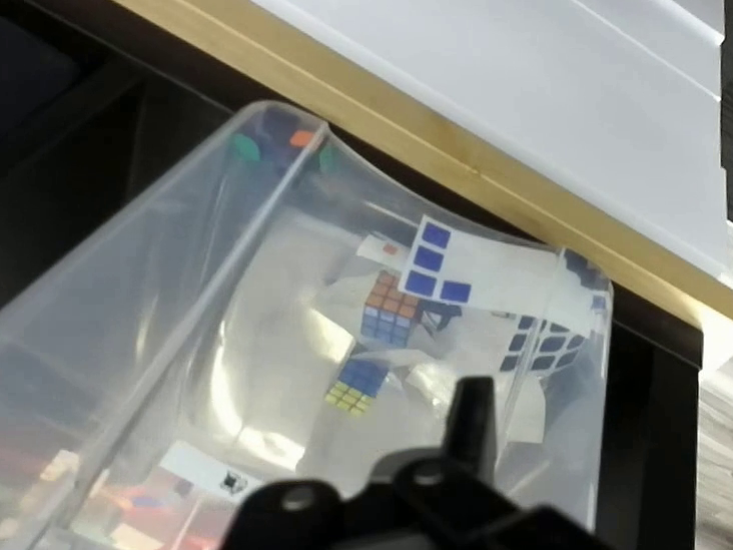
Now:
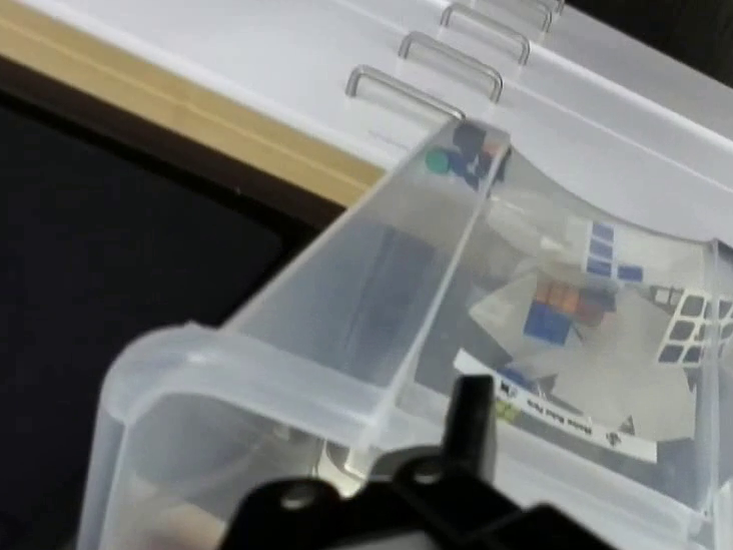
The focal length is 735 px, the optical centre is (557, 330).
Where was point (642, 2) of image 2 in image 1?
out of view
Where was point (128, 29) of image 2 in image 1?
out of view
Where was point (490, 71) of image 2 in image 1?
out of view
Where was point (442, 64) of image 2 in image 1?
out of view
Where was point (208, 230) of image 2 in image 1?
out of view
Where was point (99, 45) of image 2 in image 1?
out of view
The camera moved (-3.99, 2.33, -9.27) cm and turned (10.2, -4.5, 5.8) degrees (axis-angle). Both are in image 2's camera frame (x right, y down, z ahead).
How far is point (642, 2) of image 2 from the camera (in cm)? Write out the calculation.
In image 1: out of view, so can't triangulate
Depth ~ 127.7 cm
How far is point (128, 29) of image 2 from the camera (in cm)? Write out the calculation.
In image 1: out of view, so can't triangulate
Depth ~ 56.5 cm
